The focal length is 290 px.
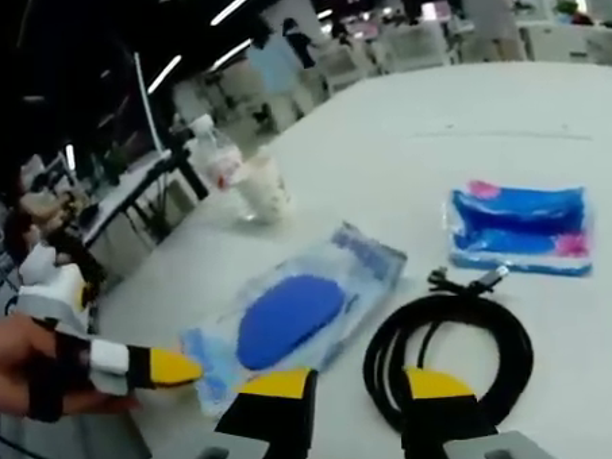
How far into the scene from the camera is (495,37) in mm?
1670

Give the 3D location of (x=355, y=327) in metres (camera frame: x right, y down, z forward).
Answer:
(0.038, 0.077, 0.213)

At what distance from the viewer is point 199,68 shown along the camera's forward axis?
4.340 m

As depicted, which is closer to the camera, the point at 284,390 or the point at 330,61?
the point at 284,390

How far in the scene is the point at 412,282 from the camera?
0.226 meters

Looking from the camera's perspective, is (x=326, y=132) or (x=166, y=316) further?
(x=326, y=132)

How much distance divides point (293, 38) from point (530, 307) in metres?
3.531

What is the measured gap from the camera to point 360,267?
9.92 inches

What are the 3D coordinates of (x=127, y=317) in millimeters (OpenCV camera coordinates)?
(-321, 150, 417)

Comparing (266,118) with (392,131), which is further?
(266,118)

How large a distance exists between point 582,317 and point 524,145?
0.269 m

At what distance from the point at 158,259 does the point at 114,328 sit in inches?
6.70

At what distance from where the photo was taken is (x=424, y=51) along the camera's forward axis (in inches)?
72.65

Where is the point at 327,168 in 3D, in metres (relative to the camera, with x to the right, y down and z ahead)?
(0.036, -0.105, 0.482)

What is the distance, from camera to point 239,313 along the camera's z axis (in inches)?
11.02

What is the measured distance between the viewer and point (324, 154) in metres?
0.538

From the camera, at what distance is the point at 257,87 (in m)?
4.124

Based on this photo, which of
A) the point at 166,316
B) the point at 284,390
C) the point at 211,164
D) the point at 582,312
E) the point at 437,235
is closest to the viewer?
the point at 284,390

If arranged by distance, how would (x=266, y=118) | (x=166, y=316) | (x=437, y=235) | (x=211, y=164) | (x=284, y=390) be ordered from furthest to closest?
(x=266, y=118) > (x=211, y=164) > (x=166, y=316) > (x=437, y=235) > (x=284, y=390)

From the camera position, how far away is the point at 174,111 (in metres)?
4.594

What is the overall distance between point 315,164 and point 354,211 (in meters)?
0.202

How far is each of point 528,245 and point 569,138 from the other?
0.237 m

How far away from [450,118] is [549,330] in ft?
1.384
